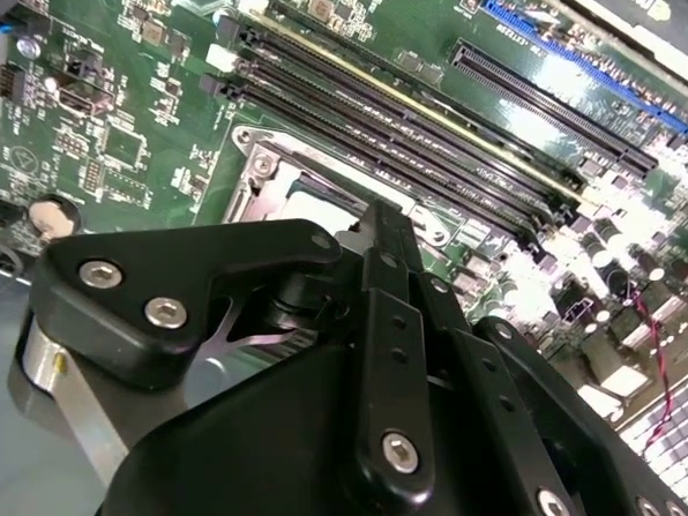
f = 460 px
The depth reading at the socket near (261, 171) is 19.0cm.
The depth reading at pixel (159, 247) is 8.7cm.
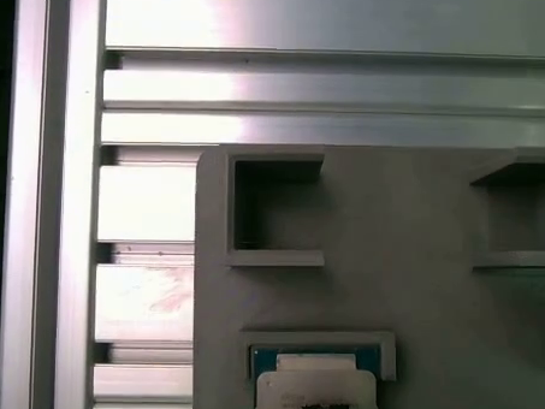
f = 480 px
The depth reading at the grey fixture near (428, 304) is 17.9cm.
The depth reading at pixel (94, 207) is 19.5cm.
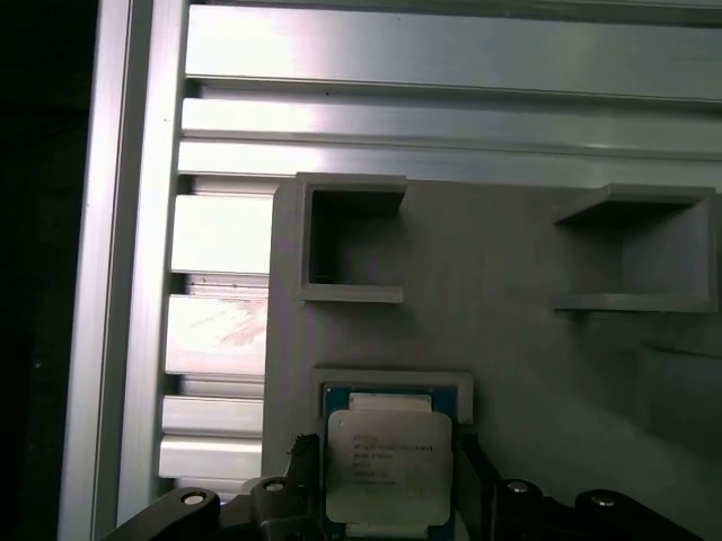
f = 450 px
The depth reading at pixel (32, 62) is 100.4cm.
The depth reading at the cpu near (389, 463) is 14.9cm.
